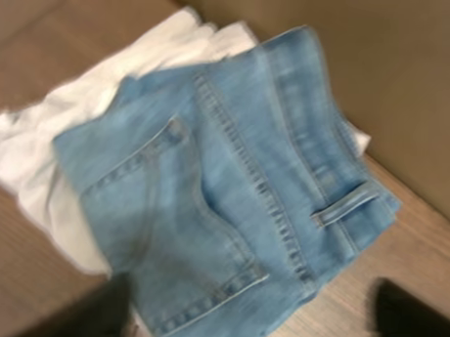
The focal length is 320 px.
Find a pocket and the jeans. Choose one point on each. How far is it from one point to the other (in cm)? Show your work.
Pocket: pixel (168, 242), depth ≈ 22.6 cm
Jeans: pixel (236, 201), depth ≈ 23.9 cm
Offset in the image plane ≈ 5.5 cm
Depth offset = 23.9 − 22.6 = 1.3 cm
Straight-line distance = √(offset in the image plane² + depth offset²) = √(5.5² + 1.3²) = 5.7 cm
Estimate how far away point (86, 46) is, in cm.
35.3
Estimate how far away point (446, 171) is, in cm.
34.4
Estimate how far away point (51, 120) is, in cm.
30.8
